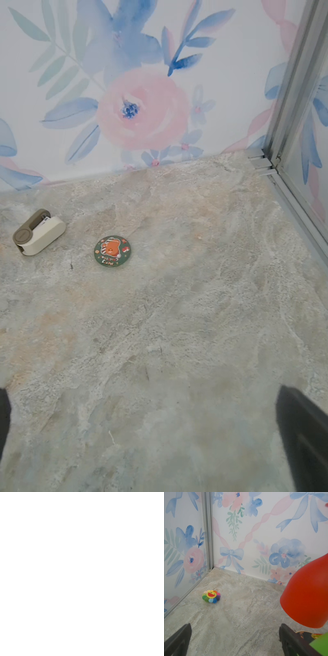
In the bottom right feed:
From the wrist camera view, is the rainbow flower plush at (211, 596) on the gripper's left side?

yes

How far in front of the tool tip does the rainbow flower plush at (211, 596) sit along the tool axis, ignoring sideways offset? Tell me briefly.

225 mm.

